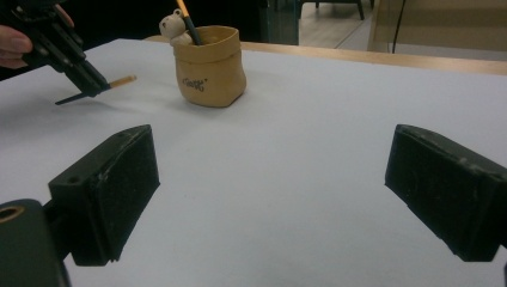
Operator: depth from camera for the pen near [190, 26]
Robot: 29.4 centimeters
Operator: the depth at the pencil pot?
Robot: 28.7 centimeters
Operator: would the pencil pot be more than 10 centimeters across
Yes or no?
Robot: no
